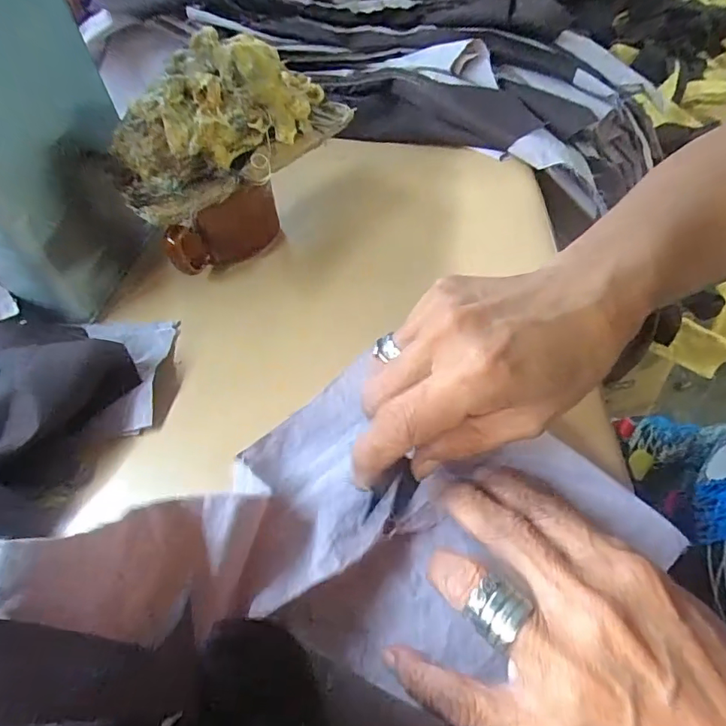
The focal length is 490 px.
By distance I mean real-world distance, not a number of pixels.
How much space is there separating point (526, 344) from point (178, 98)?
0.785ft

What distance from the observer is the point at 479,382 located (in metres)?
0.167

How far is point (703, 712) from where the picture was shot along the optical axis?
0.127 metres

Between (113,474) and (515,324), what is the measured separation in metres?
0.210

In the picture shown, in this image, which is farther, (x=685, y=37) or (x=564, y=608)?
(x=685, y=37)

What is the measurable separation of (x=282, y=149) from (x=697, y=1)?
1566mm

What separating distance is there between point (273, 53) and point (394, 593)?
320 mm

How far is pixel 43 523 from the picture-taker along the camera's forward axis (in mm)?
230

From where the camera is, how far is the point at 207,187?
28.9cm

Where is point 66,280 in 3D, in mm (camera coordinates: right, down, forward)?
(-192, -53, 318)

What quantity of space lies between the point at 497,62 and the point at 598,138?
0.394 feet

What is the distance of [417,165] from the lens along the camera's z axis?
438 mm

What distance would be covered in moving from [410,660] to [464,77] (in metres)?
0.444

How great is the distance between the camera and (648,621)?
0.458ft

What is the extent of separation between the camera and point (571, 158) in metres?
0.391

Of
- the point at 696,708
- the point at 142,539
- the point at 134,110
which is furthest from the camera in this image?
the point at 134,110

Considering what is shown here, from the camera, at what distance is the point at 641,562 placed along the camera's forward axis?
14.8cm

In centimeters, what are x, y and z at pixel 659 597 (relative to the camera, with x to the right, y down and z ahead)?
(8.6, 6.8, 14.2)

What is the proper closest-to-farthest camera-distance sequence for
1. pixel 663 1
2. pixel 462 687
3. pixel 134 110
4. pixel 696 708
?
pixel 696 708, pixel 462 687, pixel 134 110, pixel 663 1

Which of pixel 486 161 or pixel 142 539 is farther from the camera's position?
pixel 486 161

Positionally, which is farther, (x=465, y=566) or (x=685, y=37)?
(x=685, y=37)

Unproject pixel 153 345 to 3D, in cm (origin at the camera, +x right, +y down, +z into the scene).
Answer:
(-13.0, -1.1, 30.6)

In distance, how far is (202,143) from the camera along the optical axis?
11.05 inches
